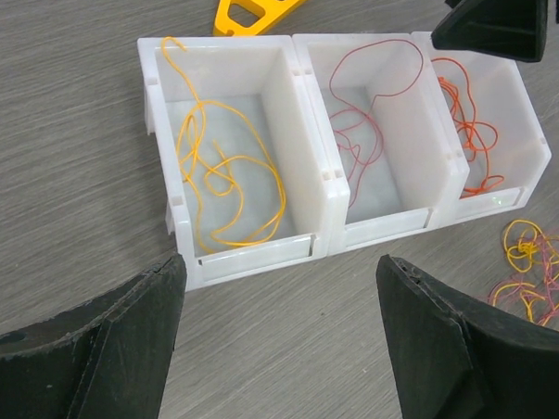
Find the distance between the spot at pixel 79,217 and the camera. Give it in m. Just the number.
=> 0.322
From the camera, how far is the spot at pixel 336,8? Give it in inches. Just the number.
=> 17.9
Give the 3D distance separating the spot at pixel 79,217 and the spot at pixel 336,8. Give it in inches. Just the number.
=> 13.8
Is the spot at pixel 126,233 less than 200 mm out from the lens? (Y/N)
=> N
